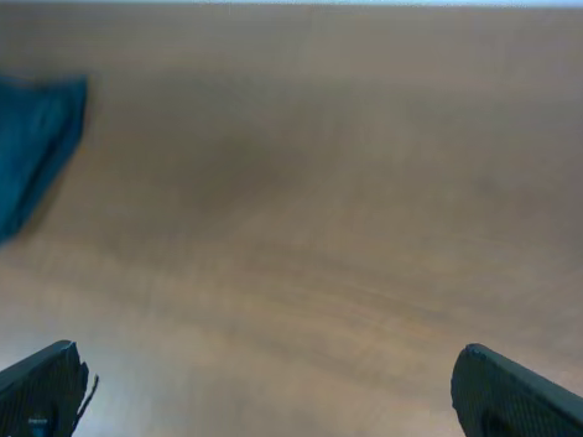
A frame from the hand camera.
1. Estimate the real-world distance between point (412, 417) and point (292, 263).
6.8 in or so.
2. Which one's nearer, point (307, 15) or point (365, 264)?
Going with point (365, 264).
3. Farther one, point (412, 417) or point (292, 263)?
I think point (292, 263).
4. please estimate depth for point (118, 57)
Estimated at 23.0 in.
5. Using depth, how far is point (307, 15) from point (365, 264)?
It comes to 13.9 in.
